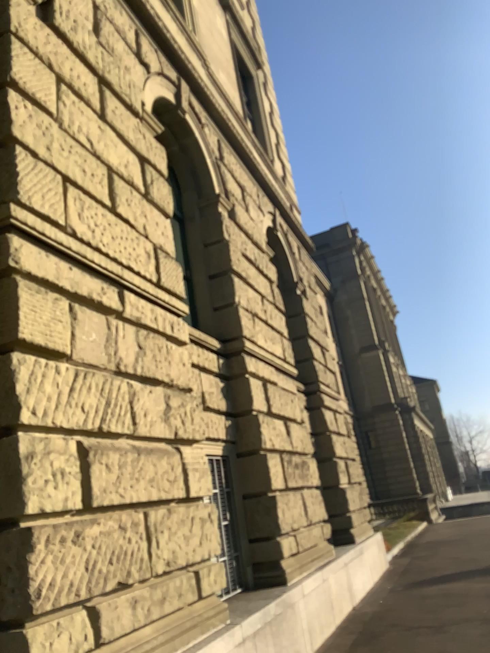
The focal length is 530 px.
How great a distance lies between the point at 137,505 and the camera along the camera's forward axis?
3.95 m

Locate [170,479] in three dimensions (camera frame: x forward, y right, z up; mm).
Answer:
(4496, -612, -1345)

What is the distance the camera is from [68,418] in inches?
138

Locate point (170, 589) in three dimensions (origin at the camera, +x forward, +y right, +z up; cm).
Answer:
(403, -55, -203)

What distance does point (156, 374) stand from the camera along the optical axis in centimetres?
473

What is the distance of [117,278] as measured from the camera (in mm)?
4590

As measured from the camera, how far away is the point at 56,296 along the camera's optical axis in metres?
3.73

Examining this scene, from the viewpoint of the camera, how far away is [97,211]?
15.0 feet

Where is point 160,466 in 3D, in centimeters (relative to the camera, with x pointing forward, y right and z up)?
(438, -68, -121)

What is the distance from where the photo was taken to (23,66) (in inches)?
164

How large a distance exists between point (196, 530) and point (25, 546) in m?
2.01

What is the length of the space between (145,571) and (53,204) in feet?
8.99

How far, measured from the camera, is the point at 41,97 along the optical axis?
4.31 metres

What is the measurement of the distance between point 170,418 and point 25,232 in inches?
80.6

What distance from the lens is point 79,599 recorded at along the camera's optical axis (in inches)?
123
